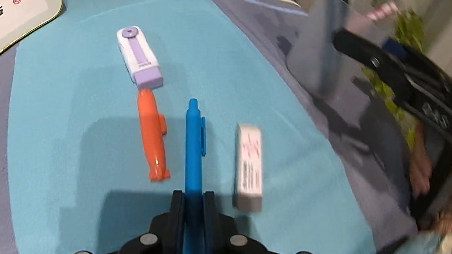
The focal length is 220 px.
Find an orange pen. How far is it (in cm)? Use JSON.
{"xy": [153, 136], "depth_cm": 13.6}
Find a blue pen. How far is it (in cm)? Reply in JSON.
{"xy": [194, 153], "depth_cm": 13.5}
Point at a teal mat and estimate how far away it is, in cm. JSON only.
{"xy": [60, 131], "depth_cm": 14.2}
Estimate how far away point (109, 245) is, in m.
0.112
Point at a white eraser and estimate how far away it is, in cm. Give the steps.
Position in the image: (250, 167)
Opposite edges: (234, 167), (262, 169)
Apparent span = √((262 - 234)² + (169 - 167)²) = 28 px
Real span ≈ 1.8 cm
Depth = focal length × real span / apparent span = 220 × 1.8 / 28 = 14.1 cm
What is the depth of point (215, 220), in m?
0.092
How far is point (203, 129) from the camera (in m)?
0.148
